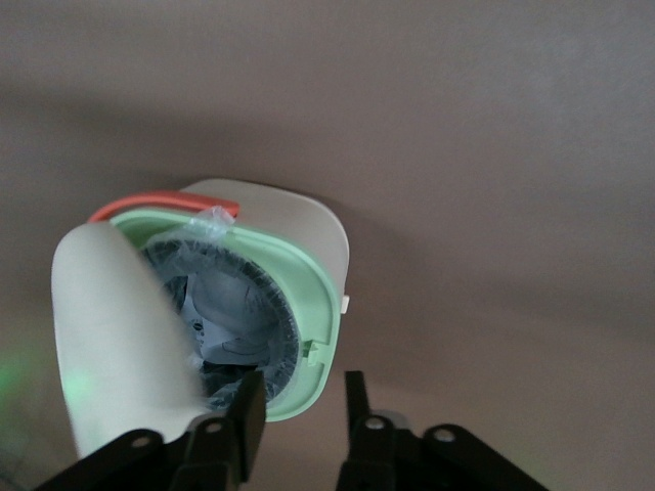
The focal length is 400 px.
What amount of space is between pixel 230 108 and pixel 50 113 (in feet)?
0.656

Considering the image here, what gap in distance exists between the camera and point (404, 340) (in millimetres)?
452

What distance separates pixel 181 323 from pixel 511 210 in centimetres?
31.7

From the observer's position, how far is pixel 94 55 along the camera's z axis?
388 millimetres

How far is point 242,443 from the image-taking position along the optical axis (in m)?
0.119

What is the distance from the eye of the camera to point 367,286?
435 millimetres

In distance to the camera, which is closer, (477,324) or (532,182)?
(532,182)

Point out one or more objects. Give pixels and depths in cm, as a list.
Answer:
- raised lid (118, 339): 21.1 cm

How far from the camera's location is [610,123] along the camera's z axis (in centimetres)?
34.8

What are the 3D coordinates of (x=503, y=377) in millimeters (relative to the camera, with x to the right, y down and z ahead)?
(197, 152, 452)

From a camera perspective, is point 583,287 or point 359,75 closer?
point 359,75

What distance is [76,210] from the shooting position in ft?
1.473

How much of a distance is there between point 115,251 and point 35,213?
30.2 centimetres

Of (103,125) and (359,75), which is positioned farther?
(103,125)

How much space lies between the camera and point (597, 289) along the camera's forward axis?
0.402 metres

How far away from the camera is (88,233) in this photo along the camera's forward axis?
9.95 inches

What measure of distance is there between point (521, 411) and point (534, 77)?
0.369m

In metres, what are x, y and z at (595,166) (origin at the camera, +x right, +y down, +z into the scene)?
(0.244, -0.074, 0.362)
